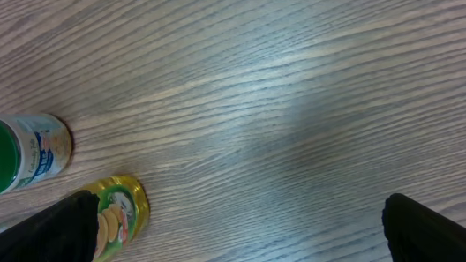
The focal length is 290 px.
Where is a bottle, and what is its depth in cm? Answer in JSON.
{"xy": [18, 144], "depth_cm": 23.0}
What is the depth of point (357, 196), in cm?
25.3
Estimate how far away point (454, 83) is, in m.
0.240
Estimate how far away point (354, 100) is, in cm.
25.2
